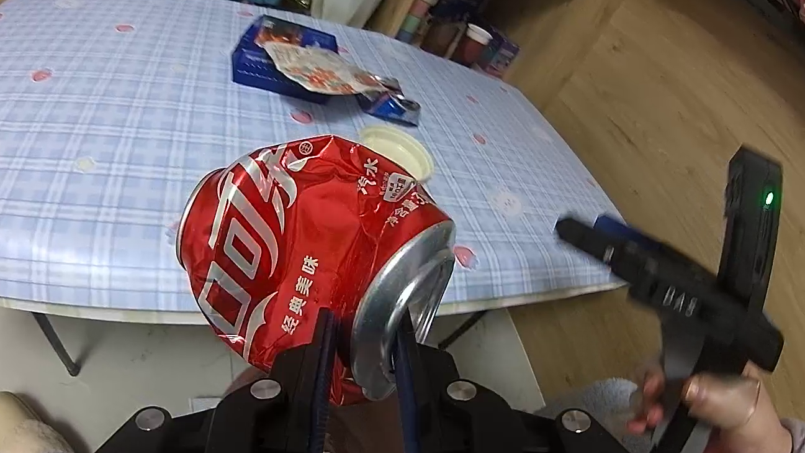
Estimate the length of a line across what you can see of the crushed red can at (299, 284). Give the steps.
Physical size ≈ 9.0 cm
Endpoints: (261, 368), (363, 146)
Size in the image = √((363 − 261)² + (368 − 146)²) = 244 px
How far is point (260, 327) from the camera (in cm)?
12.8
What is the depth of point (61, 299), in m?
0.201
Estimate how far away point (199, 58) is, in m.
0.422
